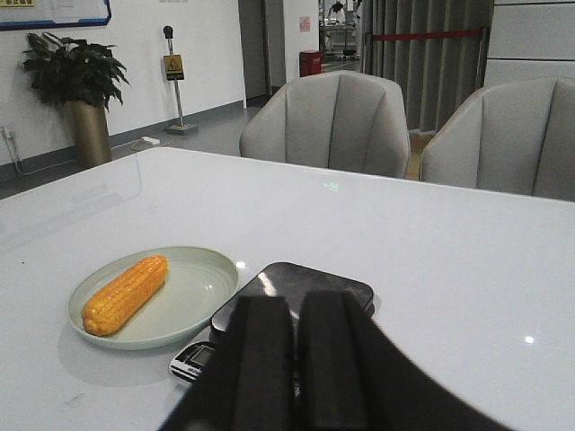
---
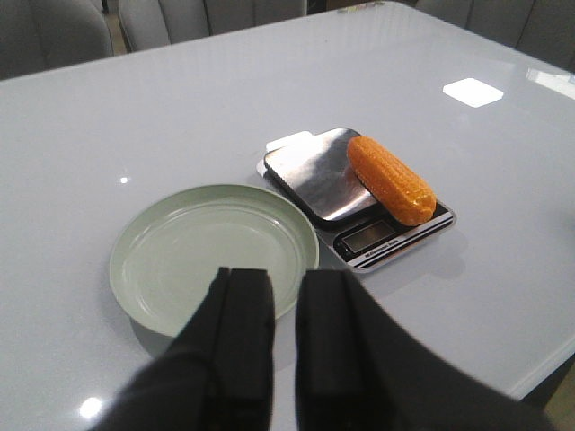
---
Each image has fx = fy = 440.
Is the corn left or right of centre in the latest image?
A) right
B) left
A
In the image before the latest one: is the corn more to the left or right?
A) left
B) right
A
